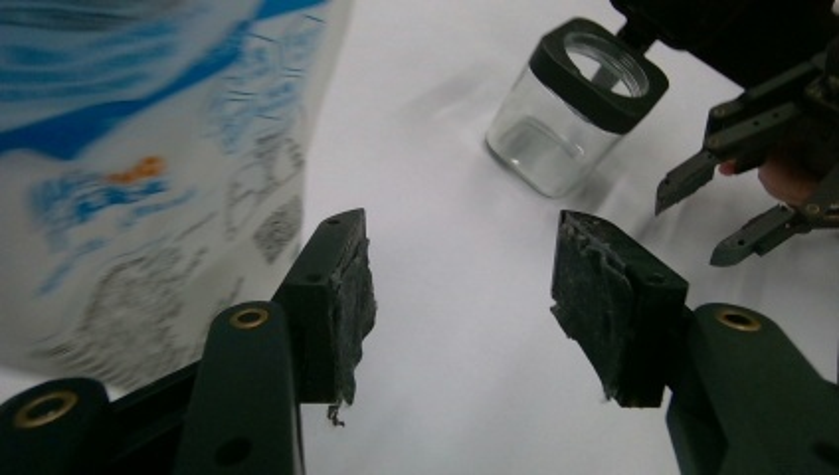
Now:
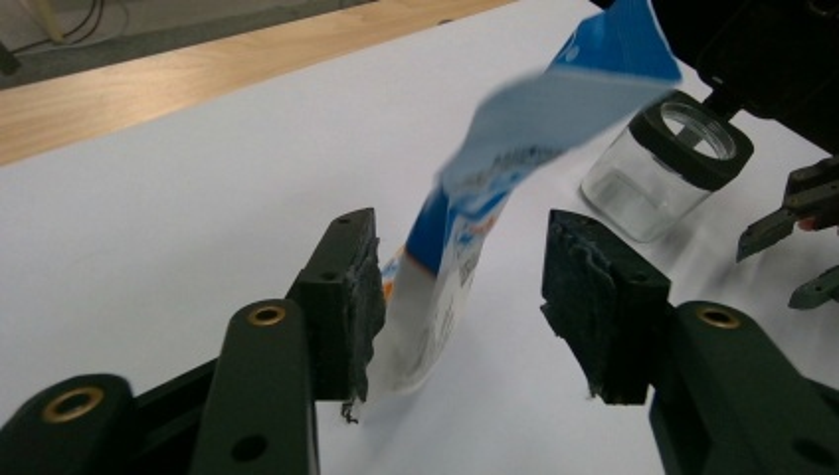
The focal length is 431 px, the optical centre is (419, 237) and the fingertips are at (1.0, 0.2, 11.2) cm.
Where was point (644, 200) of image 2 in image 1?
[559, 151]
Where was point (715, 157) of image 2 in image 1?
[628, 95]
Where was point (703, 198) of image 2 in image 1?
[614, 143]
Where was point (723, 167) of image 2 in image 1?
[632, 105]
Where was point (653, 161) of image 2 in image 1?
[564, 104]
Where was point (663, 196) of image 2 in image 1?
[580, 145]
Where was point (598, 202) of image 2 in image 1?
[505, 155]
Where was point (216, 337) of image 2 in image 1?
out of view
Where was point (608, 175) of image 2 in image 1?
[519, 123]
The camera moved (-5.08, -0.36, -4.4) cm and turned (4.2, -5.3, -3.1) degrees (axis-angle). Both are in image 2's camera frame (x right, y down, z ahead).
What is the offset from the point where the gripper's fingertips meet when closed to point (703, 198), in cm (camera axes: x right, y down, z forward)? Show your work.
Match in image 1: (614, 143)
Lens distortion: small
Corrected for the turn = (614, 143) rotated by (-4.2, 5.3, 3.1) degrees = (666, 184)
Disparity in x = 666 - 703 = -37 px
Pixels from centre = 666 - 419 = 247 px
Depth = (focal length * move right - pixels from centre * move ahead) / disparity = (431 * (-5.08) - 247 * (-4.4)) / (-37) = (-2189.48 - (-1086.8)) / (-37) = -1102.68 / (-37) = 29.8 cm
Right of the camera ~ 19.9 cm
Down from the camera ~ -2.7 cm
Offset = (right, down, depth) - fingertips = (19.9, -2.7, 29.8) - (1.0, 0.2, 11.2) = (18.9, -2.9, 18.6) cm
Is that point where the fingertips would close? no
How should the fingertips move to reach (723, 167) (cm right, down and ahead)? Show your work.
Match in image 1: (632, 105)
Lens distortion: small
Corrected for the turn = (632, 105) rotated by (-4.2, 5.3, 3.1) degrees = (686, 146)
Disparity in x = 686 - 723 = -37 px
Pixels from centre = 686 - 419 = 267 px
Depth = (focal length * move right - pixels from centre * move ahead) / disparity = (431 * (-5.08) - 267 * (-4.4)) / (-37) = (-2189.48 - (-1174.8)) / (-37) = -1014.68 / (-37) = 27.4 cm
Right of the camera ~ 19.6 cm
Down from the camera ~ -4.6 cm
Offset = (right, down, depth) - fingertips = (19.6, -4.6, 27.4) - (1.0, 0.2, 11.2) = (18.6, -4.8, 16.2) cm
Is that point where the fingertips would close? no
